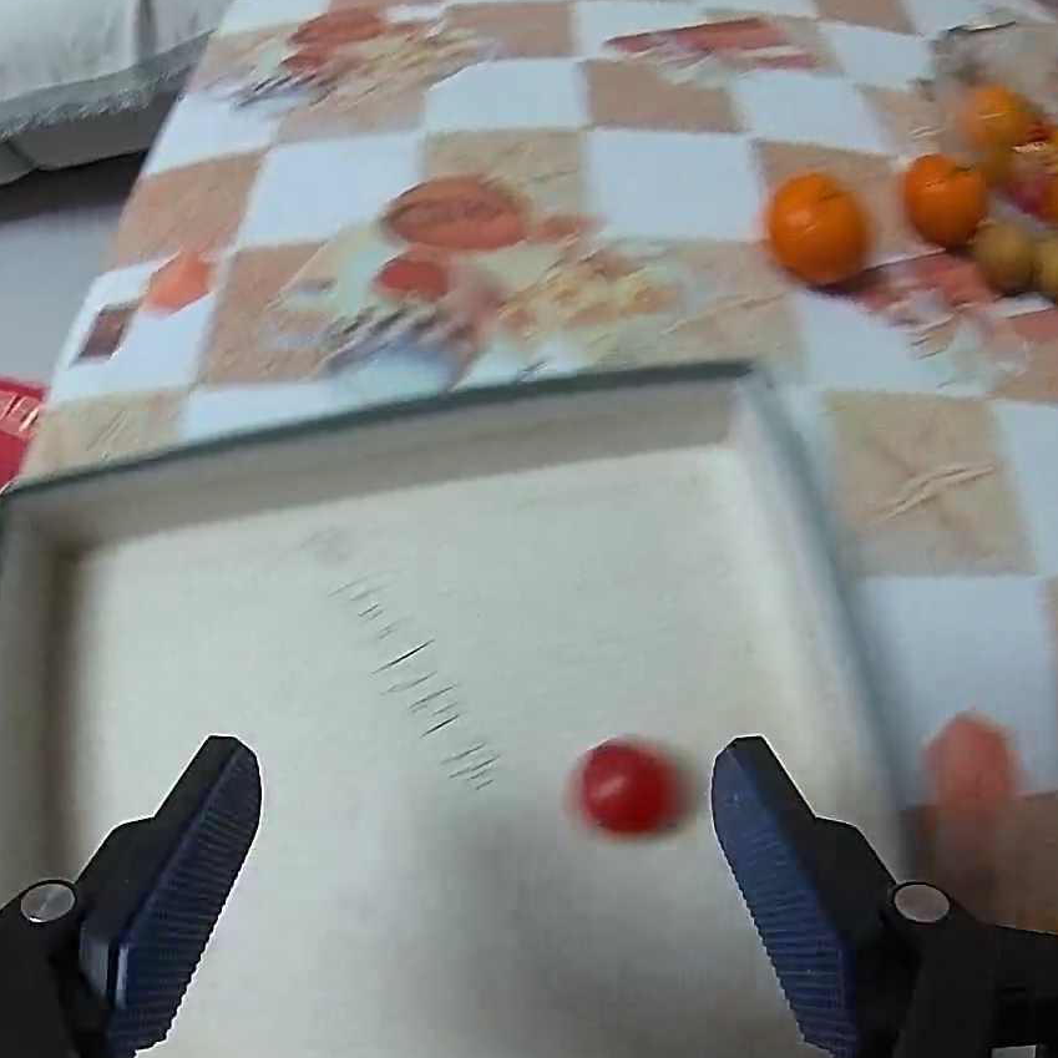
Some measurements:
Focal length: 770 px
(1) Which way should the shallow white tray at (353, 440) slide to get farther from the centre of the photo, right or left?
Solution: Left.
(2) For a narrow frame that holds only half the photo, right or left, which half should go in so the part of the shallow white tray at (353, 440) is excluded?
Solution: Right.
